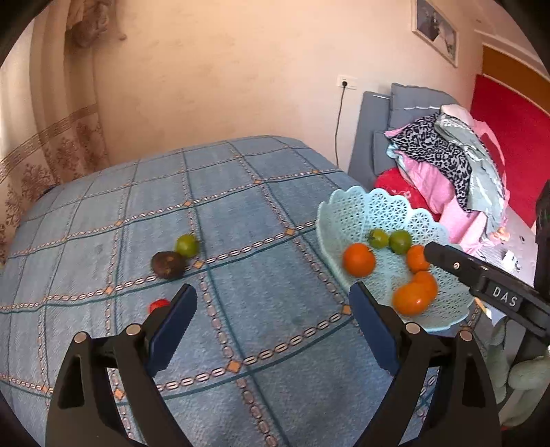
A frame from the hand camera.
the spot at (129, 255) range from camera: 0.238 m
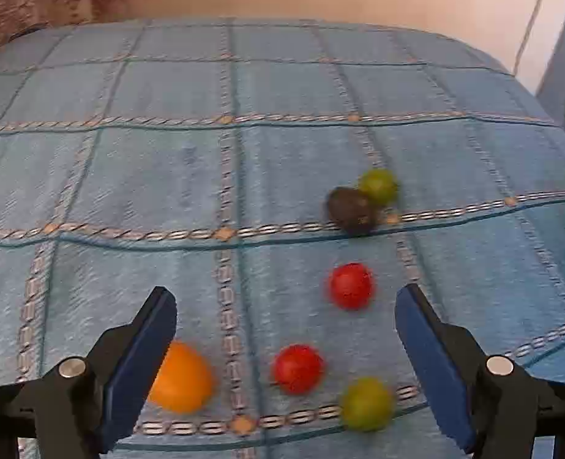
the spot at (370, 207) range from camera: 0.260 m
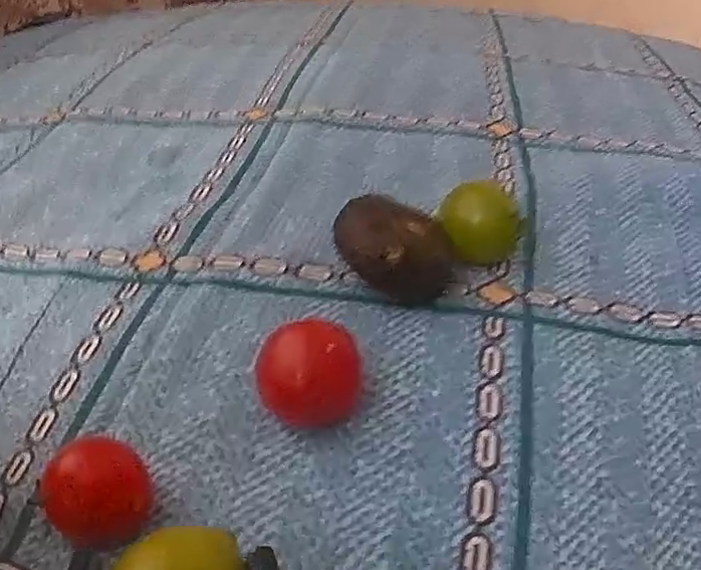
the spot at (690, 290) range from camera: 0.208 m
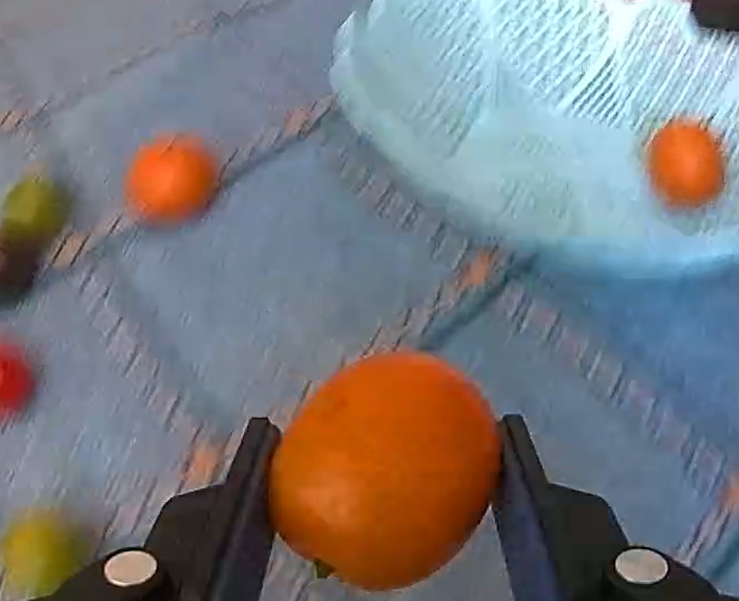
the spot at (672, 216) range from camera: 0.277 m
